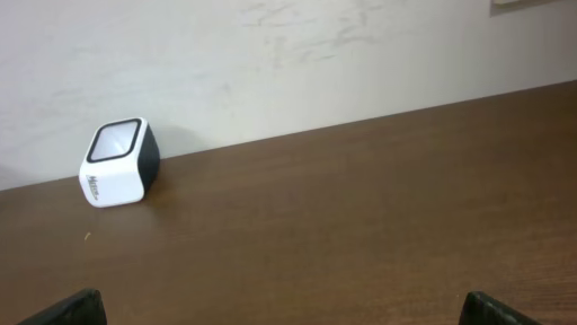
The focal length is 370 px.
Find the distance between the white wall at [318, 52] and the camera. -> 57.0 cm
Range to the spot at pixel [156, 59]? -> 56.9 cm
Let me know how far beyond the spot at pixel [223, 225] the spot at pixel [63, 71] sits along the viewing direction. -> 14.2 cm
how far apart the spot at pixel [63, 71] and the spot at pixel [340, 264] -> 52.6 cm
What's the camera depth reading for the spot at pixel [12, 318]? -> 35.5 cm
The spot at pixel [484, 283] is it farther from camera than the spot at pixel [311, 56]? -> no
Quick one: depth of the spot at pixel [340, 264]? -> 34.1 cm
